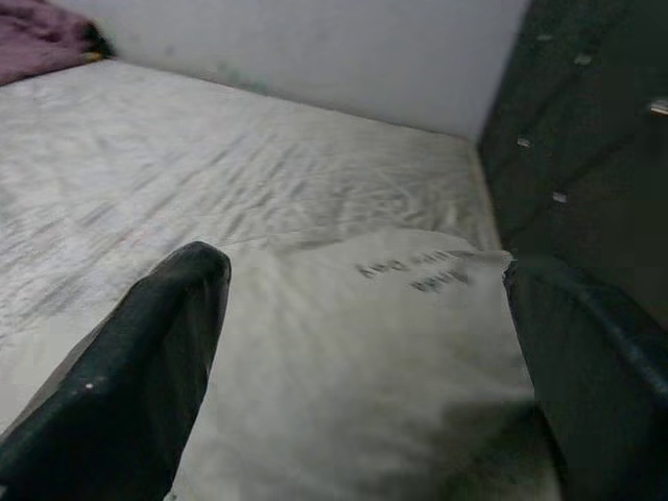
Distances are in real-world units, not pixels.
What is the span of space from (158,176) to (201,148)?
16.2 centimetres

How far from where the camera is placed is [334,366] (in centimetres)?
34.7

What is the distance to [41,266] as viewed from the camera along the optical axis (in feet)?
1.994

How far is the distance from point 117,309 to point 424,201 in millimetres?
917

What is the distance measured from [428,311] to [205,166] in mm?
667

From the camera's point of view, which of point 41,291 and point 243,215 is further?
point 243,215

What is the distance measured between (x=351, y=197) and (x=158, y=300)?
853 millimetres

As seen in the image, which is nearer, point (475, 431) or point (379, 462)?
point (379, 462)

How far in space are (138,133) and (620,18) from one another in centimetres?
95.3

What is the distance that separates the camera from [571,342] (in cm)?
7.7

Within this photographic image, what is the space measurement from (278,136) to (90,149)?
43.5 cm

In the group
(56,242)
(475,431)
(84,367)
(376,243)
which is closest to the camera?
(84,367)

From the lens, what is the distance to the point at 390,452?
32.8 centimetres

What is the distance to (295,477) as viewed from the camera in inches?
11.48

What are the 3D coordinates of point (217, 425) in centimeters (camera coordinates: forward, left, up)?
(29.7, 8.1, -12.6)

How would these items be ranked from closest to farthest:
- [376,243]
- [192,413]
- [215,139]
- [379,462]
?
1. [192,413]
2. [379,462]
3. [376,243]
4. [215,139]

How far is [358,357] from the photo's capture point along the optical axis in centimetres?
35.9

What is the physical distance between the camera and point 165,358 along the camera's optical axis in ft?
0.217

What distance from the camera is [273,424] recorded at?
1.002ft

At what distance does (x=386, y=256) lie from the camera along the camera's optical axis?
0.487m

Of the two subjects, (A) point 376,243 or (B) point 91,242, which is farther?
(B) point 91,242

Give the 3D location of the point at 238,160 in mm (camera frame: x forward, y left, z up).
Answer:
(967, 215, 194)

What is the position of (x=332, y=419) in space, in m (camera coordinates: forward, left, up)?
(0.320, 0.000, -0.131)
